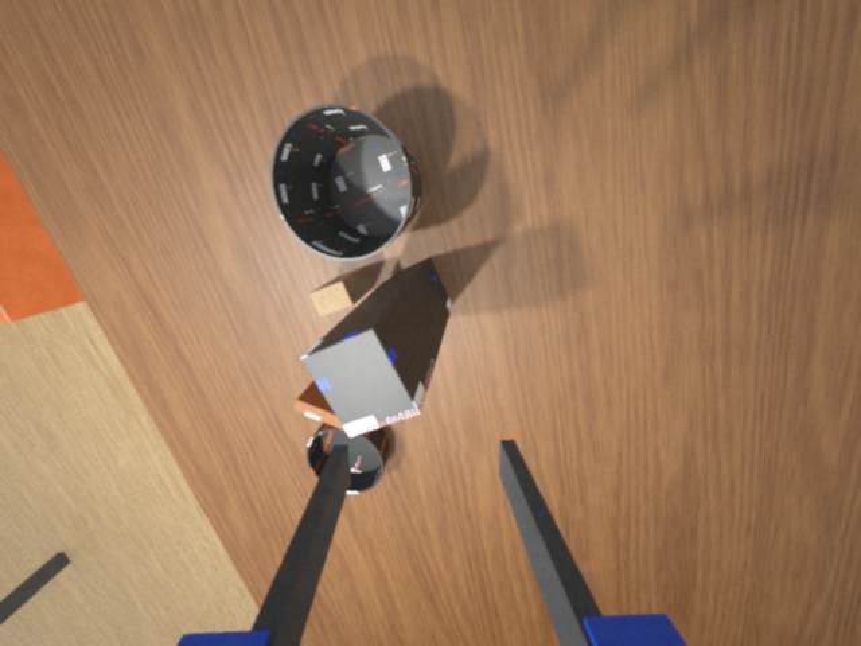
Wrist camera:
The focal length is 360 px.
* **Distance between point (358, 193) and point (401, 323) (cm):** 21.2 cm
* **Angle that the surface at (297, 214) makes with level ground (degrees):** 86 deg
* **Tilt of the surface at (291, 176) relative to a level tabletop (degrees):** 86 deg
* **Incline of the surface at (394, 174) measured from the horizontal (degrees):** 0 deg
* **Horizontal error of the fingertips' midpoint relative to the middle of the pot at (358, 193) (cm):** 13.8 cm
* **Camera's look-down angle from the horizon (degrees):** 68 deg
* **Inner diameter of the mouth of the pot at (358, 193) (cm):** 11.7 cm
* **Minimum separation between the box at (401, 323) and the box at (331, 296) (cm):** 2.3 cm
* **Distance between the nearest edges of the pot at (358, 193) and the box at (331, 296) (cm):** 2.8 cm
